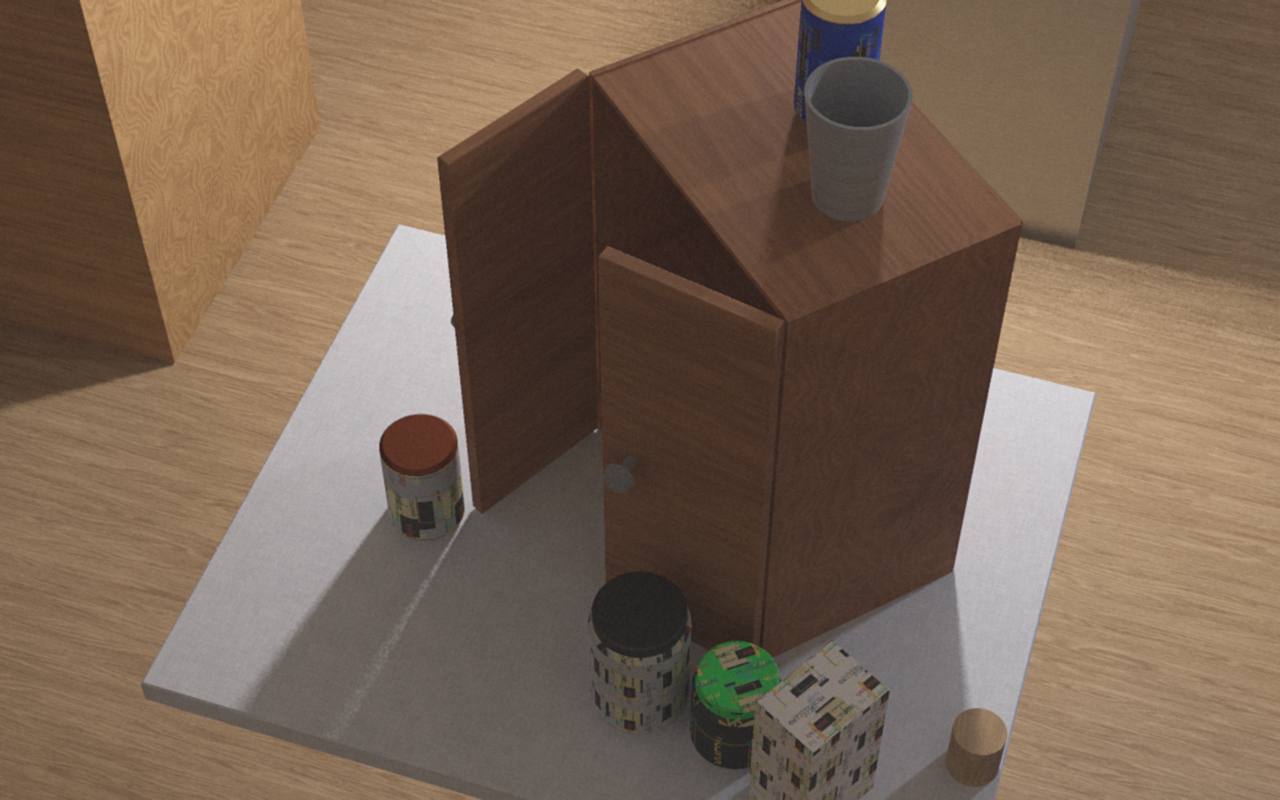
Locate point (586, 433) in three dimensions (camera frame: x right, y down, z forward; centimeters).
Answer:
(-5.3, 3.3, 210.6)

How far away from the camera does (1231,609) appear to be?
2.731 m

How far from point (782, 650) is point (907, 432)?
278mm

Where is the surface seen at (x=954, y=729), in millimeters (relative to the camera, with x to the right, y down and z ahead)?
(273, 287, 1835)

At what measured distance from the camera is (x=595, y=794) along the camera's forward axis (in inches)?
73.11

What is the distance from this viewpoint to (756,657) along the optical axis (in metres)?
1.831

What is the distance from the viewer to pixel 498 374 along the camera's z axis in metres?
1.923

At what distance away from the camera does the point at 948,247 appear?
5.346 feet

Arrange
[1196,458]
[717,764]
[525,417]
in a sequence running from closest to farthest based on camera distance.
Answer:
[717,764] < [525,417] < [1196,458]

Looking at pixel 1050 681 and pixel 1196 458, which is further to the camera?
pixel 1196 458

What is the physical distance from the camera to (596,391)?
2072mm

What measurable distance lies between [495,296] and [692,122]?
0.824ft

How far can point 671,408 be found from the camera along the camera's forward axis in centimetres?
171.3

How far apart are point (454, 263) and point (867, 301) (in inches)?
14.66

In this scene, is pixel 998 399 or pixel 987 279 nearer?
pixel 987 279

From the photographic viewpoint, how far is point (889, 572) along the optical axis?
1944 mm

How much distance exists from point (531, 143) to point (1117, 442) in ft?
4.598
